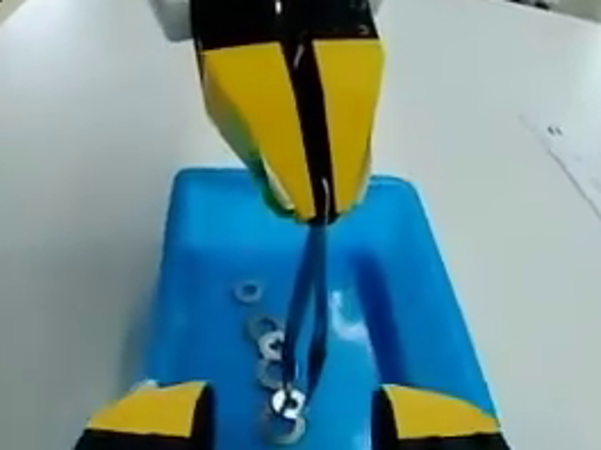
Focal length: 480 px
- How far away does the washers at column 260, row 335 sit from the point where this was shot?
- about 226 mm
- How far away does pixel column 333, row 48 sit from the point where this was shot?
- about 124 mm
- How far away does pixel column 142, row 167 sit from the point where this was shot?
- about 310 mm
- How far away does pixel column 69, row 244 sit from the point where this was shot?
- about 252 mm
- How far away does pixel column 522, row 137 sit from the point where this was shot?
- about 409 mm
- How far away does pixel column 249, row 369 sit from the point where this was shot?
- about 213 mm
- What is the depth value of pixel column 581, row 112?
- about 473 mm
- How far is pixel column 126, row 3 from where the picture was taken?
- about 537 mm
